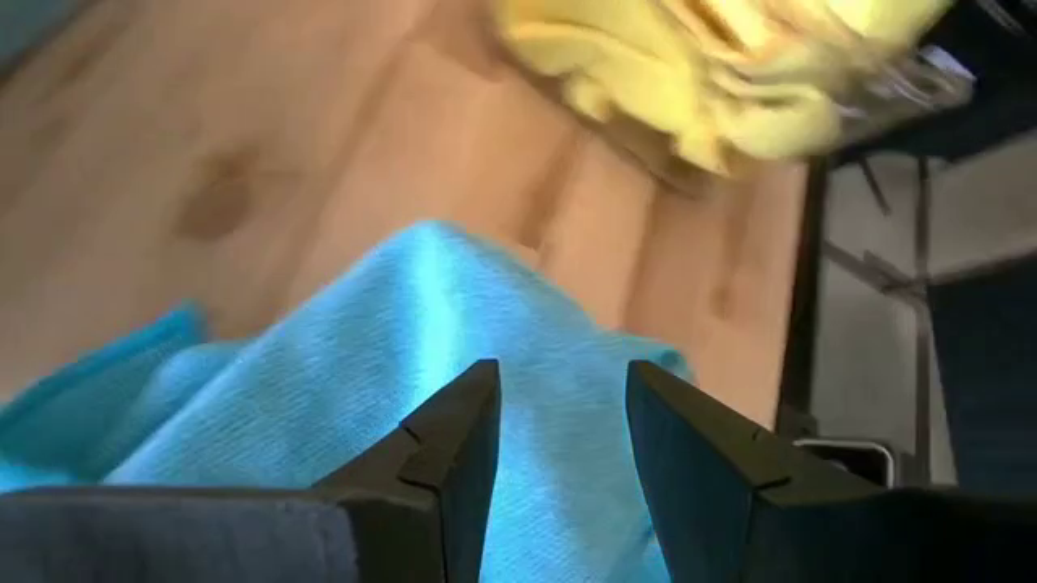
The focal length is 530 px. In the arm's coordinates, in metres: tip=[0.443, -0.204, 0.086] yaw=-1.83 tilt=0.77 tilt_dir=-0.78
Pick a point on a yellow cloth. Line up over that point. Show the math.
Yellow cloth: pixel (725, 70)
Spot straight below the gripper: (444, 418)
Gap right in the picture ≈ 0.080 m
Gap up in the picture ≈ 0.123 m
Picture right, in the arm's axes = (cos(yaw), sin(yaw)) = (cos(-1.83), sin(-1.83)) = (-0.256, -0.967)
Picture up, in the arm's axes = (-sin(yaw), cos(yaw)) = (0.967, -0.256)
Move = gap right × picture right + gap up × picture up = 0.080 × (-0.256, -0.967) + 0.123 × (0.967, -0.256) = (0.098, -0.109) m
Target = tip + move = (0.443, -0.204) + (0.098, -0.109) = (0.541, -0.313) m
Length of the move = √(0.098² + (-0.109)²) = 0.147 m
Lined up already (within 0.02 m)? 0.147 ≥ 0.02, so no
